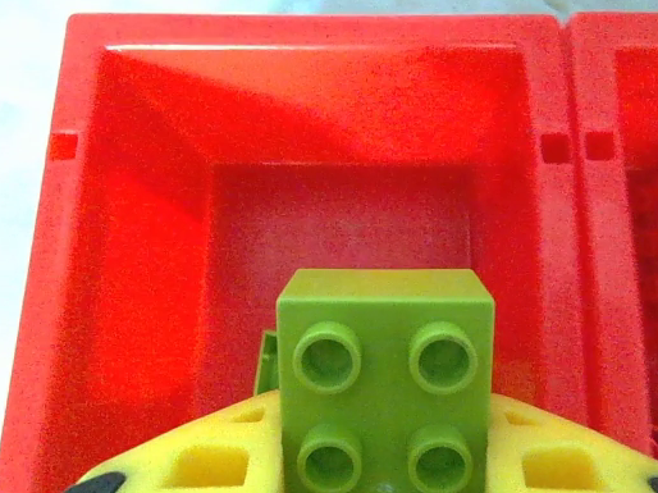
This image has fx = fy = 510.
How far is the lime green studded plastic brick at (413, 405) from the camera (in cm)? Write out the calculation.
Physical size ≈ 2.9 cm
Opposite edges: (282, 405), (488, 405)
Size in the image = 488 − 282 = 206 px
Distance = focal length × physical size ÷ size in the image = 510 × 2.9 ÷ 206 = 7.2 cm
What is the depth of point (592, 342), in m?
0.10
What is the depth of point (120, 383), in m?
0.13
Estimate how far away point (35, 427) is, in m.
0.10
